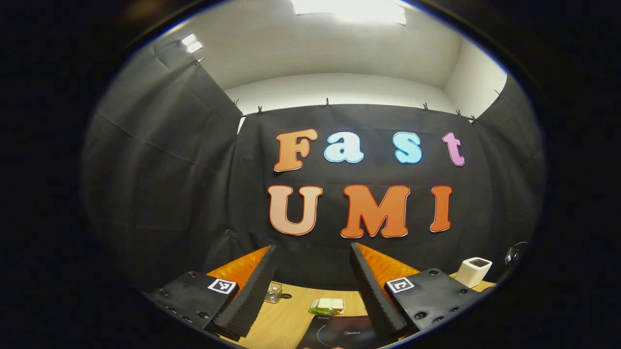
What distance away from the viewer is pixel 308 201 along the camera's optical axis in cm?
78.7

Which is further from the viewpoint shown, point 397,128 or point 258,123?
point 258,123

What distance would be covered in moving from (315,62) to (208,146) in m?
2.289

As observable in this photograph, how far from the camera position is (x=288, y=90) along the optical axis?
2.121 m

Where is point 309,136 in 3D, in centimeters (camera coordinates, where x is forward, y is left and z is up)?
(98.2, 0.4, 28.9)

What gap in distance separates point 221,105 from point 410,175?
54.29 inches

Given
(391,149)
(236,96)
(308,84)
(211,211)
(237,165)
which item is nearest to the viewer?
(211,211)

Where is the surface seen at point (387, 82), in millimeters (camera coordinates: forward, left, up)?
(1890, -1301, 1794)

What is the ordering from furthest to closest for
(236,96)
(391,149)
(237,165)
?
(236,96) → (237,165) → (391,149)

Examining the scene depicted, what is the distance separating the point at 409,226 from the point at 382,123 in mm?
758

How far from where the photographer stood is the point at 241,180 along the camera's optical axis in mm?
910

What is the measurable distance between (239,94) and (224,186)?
8.386 ft

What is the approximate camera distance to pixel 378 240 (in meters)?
0.656

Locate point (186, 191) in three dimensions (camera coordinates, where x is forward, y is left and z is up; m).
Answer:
(0.535, 0.575, -0.082)

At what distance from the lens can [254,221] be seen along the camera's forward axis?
81.5 centimetres

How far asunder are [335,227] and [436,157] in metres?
0.783

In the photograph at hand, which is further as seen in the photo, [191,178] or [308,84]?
[308,84]

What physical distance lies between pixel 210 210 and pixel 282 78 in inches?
107.74

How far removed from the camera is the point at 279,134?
1.048 metres

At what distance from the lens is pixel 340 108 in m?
1.069

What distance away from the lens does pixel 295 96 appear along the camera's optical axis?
80.87 inches

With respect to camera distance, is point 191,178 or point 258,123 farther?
point 258,123

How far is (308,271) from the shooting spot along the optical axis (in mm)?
678
